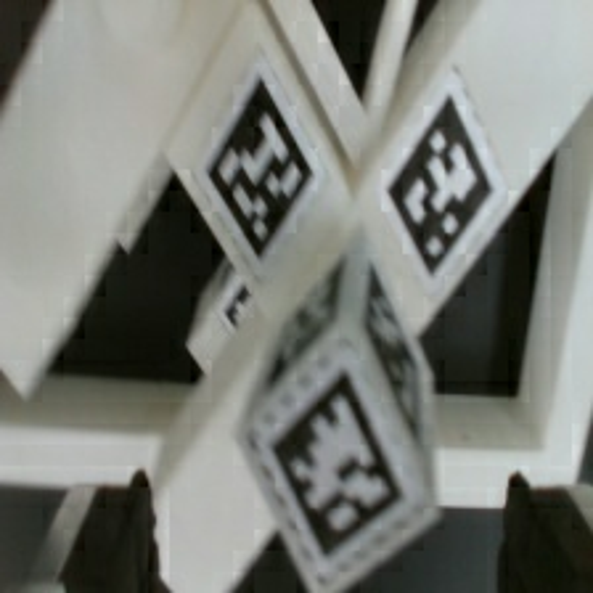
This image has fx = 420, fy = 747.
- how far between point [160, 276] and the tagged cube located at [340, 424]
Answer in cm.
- That's roughly 16.0cm.
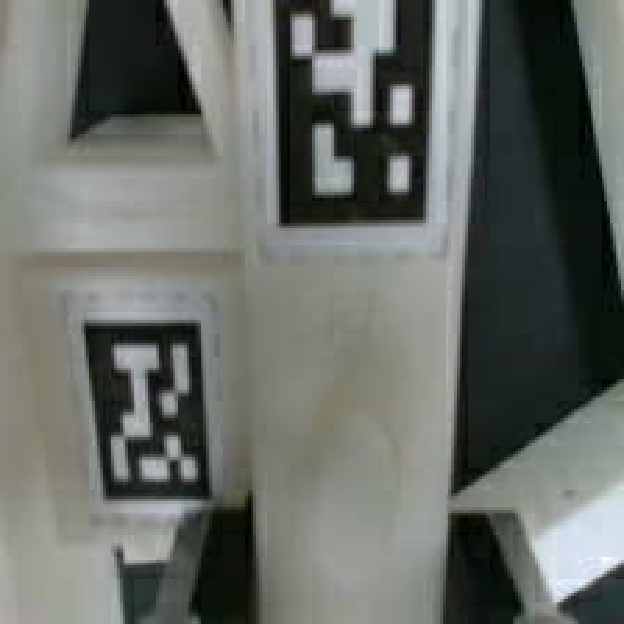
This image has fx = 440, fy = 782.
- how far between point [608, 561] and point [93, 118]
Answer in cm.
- That's roughly 21.3cm.
